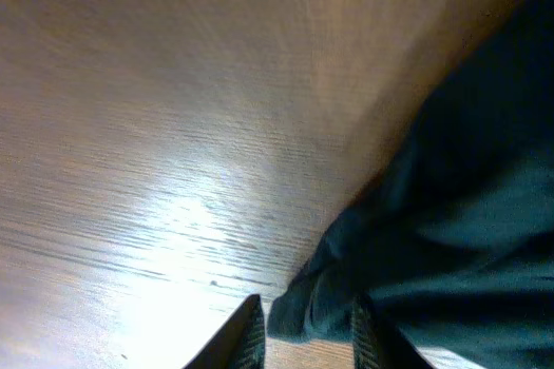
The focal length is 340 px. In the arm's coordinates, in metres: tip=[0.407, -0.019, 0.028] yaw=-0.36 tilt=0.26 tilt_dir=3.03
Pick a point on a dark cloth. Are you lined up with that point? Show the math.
Dark cloth: pixel (492, 244)
Going straight down, the gripper lands at: (328, 250)
Offset right in the picture ≈ 0.048 m
Offset up in the picture ≈ 0.014 m
Picture right, in the arm's axes = (cos(yaw), sin(yaw)) = (cos(-0.36), sin(-0.36)) = (0.936, -0.352)
Picture up, in the arm's axes = (-sin(yaw), cos(yaw)) = (0.352, 0.936)
Move = offset right × picture right + offset up × picture up = 0.048 × (0.936, -0.352) + 0.014 × (0.352, 0.936) = (0.050, -0.004) m
New position = tip + move = (0.407, -0.019) + (0.050, -0.004) = (0.457, -0.023) m
Length of the move = √(0.050² + (-0.004)²) = 0.050 m
Lined up (within 0.02 m)? 0.050 ≥ 0.02, so no
